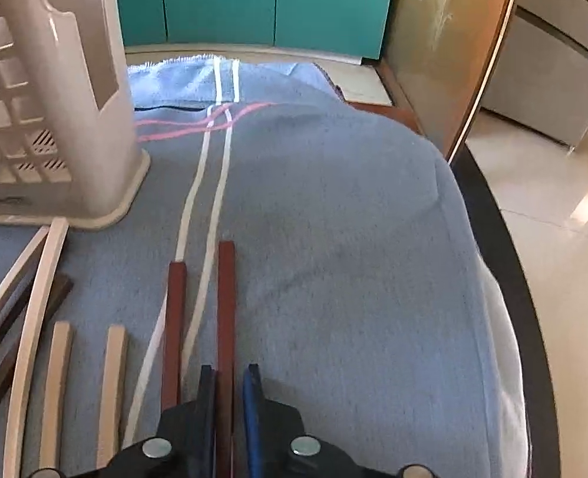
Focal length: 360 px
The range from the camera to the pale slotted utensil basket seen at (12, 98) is 10.0 cm.
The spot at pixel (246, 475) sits 9.9 cm from the camera.
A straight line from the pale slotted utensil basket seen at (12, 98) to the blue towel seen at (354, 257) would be 15.2 cm long.
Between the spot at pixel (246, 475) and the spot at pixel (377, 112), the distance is 24.4 cm.
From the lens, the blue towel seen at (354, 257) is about 14.9 cm away.
